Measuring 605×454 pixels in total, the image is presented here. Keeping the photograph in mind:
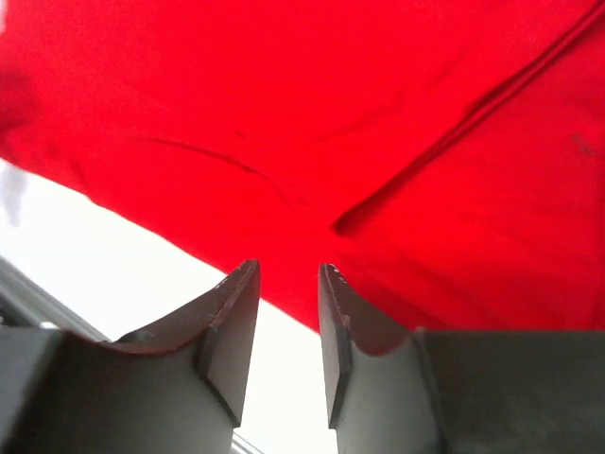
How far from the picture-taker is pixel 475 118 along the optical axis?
16.1 cm

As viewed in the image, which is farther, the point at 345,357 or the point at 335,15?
the point at 335,15

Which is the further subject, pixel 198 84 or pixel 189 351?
pixel 198 84

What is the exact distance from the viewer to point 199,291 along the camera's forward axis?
27.0cm

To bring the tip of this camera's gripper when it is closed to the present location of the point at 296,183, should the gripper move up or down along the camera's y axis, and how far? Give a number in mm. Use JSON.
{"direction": "up", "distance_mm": 45}

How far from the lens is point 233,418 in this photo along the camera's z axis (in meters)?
0.103

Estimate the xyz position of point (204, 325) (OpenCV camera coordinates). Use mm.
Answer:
(-22, 21, 83)

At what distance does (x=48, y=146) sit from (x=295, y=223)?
0.319 meters

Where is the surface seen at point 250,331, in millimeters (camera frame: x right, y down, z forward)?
(-19, 35, 132)

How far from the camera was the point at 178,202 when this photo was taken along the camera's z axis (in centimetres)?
27.5

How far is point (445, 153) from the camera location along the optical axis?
0.169 m

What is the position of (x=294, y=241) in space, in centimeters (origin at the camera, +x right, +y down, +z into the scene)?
(-0.5, 0.5, 21.7)

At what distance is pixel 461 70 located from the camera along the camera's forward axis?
0.531 feet

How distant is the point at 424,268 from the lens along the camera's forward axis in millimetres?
175

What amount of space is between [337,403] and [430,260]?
109 mm

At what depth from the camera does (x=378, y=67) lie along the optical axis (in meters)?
0.184

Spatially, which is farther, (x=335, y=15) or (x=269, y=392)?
(x=269, y=392)

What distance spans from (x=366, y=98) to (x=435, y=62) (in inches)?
1.42

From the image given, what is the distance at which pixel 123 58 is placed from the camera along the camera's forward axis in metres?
0.304

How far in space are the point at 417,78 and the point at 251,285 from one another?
12.3cm

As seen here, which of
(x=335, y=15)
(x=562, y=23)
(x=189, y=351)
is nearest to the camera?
(x=189, y=351)

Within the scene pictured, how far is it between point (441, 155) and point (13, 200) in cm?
50.1

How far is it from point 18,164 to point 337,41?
40.6 cm

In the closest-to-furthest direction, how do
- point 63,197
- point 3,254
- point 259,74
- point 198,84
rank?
point 259,74, point 198,84, point 63,197, point 3,254

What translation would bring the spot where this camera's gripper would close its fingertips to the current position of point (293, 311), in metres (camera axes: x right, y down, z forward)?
(0.001, 0.031, 0.072)

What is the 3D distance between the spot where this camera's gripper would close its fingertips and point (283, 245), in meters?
0.073

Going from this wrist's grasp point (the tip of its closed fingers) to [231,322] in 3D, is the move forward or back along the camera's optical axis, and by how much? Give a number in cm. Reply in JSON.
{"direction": "back", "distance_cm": 5.2}
